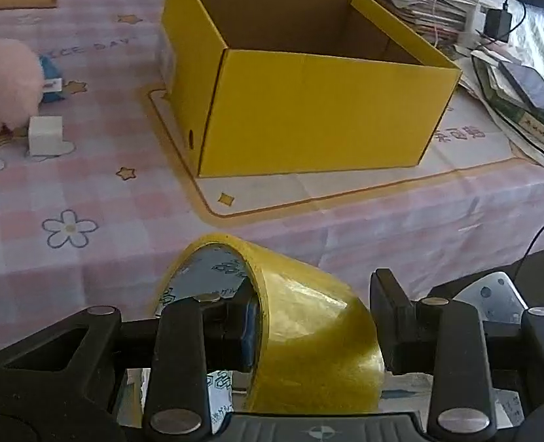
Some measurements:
the surface at (64, 331) vs the surface at (260, 278) nearer: The surface at (64, 331)
closest to lens, the surface at (411, 423) or the surface at (48, 151): The surface at (411, 423)
larger camera distance the surface at (415, 312) or the surface at (4, 224): The surface at (4, 224)
depth at the surface at (88, 283): 320 mm
real distance the surface at (64, 331) to the surface at (411, 423): 66 mm
dist the surface at (88, 283) to the surface at (415, 312): 268 mm
real distance the surface at (4, 224) to the surface at (48, 151): 84 mm
